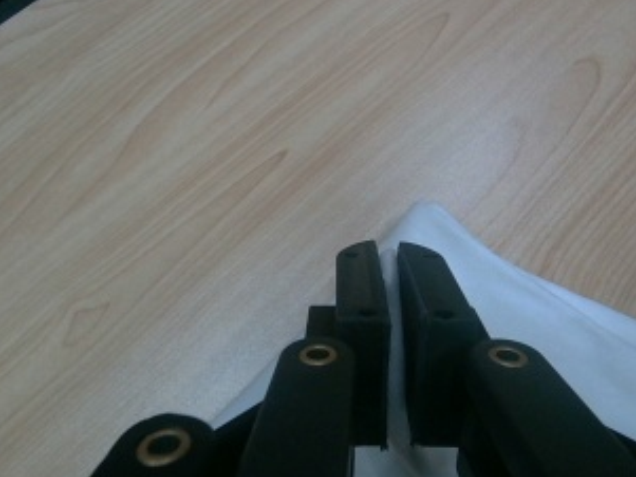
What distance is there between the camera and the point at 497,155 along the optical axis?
0.562 ft

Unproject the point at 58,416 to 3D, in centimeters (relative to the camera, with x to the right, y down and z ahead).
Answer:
(-9.1, 6.3, 16.5)

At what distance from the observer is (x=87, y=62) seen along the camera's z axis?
0.786ft

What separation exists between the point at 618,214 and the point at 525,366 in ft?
0.39

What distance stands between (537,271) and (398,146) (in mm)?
71

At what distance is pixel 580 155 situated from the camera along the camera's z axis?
165mm

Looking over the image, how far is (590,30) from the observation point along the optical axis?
18.6cm

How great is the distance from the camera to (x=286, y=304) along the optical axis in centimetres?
16.4

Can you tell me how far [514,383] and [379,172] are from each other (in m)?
0.13

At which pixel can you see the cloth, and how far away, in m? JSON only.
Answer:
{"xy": [569, 342], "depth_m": 0.127}

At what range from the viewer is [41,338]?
17.9 centimetres

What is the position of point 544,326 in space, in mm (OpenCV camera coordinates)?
(67, 26, 133)

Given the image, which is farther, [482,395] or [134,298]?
[134,298]

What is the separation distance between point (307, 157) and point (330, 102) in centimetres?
2.9

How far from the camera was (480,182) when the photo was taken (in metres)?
0.17

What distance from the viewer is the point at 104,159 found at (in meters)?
0.21

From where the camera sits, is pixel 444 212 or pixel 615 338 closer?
pixel 615 338

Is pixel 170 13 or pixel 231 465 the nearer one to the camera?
pixel 231 465
